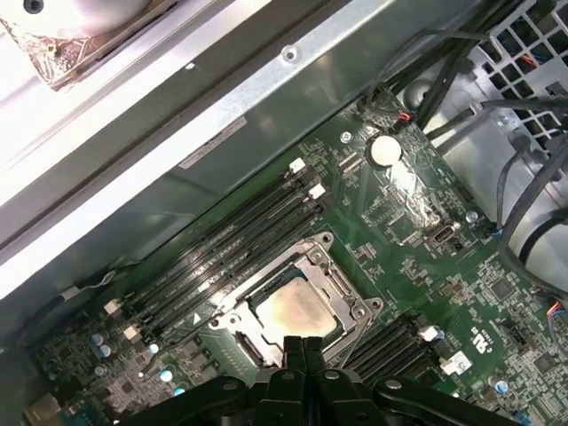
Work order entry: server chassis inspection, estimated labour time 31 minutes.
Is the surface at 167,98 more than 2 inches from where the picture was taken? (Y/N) Y.
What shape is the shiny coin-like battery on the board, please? It is round.
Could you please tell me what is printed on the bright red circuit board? The circuit board is green, not red.
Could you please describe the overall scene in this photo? The photo looks down into an open metal computer chassis holding a green circuit board. A processor sits in a metal socket frame with memory slots on both sides, and dark cables run along the right side near a perforated metal panel. A black gripper reaches in from the bottom edge, and part of a hard drive-like metal device shows at the top left.
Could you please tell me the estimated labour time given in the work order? 31 minutes
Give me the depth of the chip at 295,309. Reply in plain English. The camera is 9.0 inches from the chip at 295,309.
